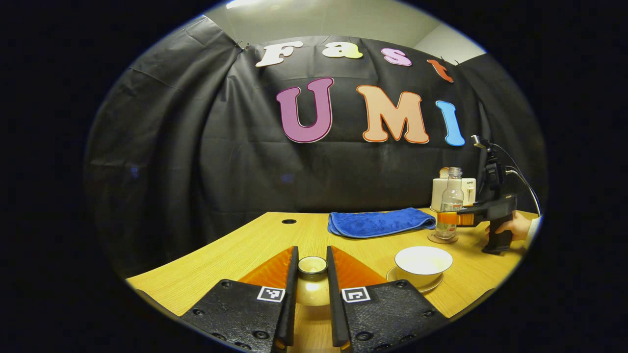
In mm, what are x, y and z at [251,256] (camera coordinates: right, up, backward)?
(-129, -184, -276)

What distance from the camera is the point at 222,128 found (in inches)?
21.71

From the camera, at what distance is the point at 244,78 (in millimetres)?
618

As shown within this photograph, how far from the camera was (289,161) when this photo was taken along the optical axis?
69.4 centimetres

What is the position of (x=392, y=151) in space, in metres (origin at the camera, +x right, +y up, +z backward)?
(0.350, 0.142, -0.621)

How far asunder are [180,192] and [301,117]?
23.72 inches

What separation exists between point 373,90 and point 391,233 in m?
0.680

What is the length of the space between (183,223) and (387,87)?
1.107 m

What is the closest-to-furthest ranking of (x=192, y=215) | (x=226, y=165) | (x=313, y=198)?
(x=192, y=215), (x=226, y=165), (x=313, y=198)

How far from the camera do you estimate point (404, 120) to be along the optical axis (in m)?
0.584

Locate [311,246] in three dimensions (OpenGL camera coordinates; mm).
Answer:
(-3, -186, -354)

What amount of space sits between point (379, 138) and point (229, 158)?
0.644m

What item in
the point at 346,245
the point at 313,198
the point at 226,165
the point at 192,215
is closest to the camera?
the point at 346,245

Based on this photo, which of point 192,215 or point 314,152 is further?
point 314,152

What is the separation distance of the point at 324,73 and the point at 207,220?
941mm

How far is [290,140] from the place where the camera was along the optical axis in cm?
68.9

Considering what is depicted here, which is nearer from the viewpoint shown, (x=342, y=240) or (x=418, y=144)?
(x=342, y=240)

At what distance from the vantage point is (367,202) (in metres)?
0.669

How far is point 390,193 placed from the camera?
64.6 centimetres

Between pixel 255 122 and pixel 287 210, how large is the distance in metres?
0.498

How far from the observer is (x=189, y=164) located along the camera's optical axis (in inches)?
17.03

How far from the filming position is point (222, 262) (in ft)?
0.753
